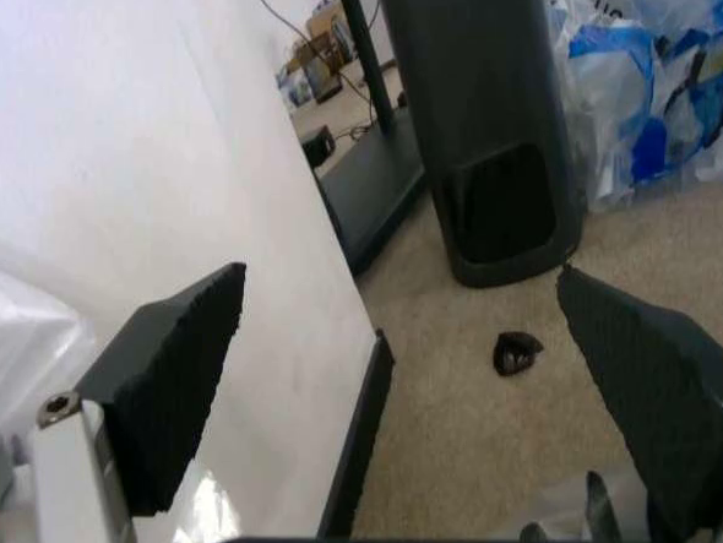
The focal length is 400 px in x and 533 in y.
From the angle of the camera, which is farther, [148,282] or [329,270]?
[329,270]

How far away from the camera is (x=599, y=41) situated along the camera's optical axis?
1.884ft

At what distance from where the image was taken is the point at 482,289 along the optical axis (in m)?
0.68

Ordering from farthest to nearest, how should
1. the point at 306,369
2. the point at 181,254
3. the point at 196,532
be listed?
the point at 306,369, the point at 181,254, the point at 196,532

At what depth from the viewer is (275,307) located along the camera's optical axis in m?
0.42

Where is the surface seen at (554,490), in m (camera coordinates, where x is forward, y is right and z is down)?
(0.408, 0.201, 0.171)

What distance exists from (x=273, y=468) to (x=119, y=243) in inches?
8.12

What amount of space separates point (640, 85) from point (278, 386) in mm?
592

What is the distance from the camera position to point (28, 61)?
0.26 meters

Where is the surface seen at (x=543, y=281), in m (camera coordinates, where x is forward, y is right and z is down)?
(0.625, 0.287, 0.012)

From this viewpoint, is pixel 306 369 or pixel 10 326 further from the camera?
pixel 306 369

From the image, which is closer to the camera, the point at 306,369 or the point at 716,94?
the point at 306,369

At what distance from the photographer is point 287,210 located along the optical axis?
0.47 meters

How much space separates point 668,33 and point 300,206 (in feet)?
2.01

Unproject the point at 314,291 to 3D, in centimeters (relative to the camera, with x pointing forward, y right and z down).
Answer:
(49.5, -5.9, 1.8)

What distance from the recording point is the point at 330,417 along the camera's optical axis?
0.48 m

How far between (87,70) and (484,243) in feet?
1.83

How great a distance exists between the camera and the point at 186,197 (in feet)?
1.14

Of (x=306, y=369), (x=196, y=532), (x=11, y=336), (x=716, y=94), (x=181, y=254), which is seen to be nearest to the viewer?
(x=11, y=336)

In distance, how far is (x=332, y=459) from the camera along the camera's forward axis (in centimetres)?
47.2

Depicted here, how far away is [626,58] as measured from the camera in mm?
554

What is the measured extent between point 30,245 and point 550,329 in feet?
1.86

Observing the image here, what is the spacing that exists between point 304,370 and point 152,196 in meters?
0.21
